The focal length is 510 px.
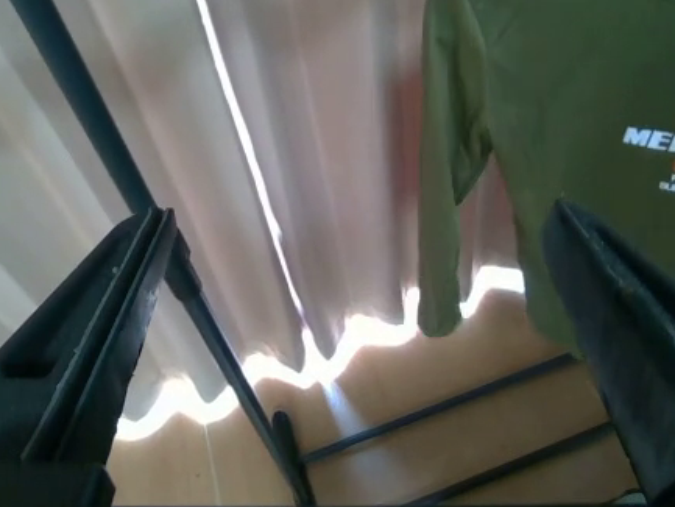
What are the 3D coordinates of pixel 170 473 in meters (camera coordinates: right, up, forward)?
(-0.359, -0.472, 1.079)

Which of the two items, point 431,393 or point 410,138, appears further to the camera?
point 431,393

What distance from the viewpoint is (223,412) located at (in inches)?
44.75

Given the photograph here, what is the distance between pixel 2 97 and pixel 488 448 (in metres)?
1.020

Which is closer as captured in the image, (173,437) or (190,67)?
(190,67)

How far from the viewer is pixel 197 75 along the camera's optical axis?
560mm

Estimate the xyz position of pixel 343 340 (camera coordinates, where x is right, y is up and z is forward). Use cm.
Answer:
(1.2, -19.0, 111.7)

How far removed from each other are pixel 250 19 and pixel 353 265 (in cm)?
48.5

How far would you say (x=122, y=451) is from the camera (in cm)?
111.7

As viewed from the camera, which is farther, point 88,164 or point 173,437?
point 173,437

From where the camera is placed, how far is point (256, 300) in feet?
2.896

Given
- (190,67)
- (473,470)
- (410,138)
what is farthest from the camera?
(473,470)

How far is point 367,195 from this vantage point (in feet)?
2.608

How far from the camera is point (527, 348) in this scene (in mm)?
1165

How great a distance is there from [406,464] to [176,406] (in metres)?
0.497

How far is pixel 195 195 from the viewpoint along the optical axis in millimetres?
682

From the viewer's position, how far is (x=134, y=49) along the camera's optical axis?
1.695 ft

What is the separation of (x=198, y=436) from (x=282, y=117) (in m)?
0.788

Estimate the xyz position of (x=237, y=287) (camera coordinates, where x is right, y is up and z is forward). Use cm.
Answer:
(-16.9, -5.6, 84.7)

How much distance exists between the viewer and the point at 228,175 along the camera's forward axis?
674 mm

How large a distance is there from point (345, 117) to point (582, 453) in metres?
0.831

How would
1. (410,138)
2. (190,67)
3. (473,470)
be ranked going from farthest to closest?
(473,470) → (410,138) → (190,67)

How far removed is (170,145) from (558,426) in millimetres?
936
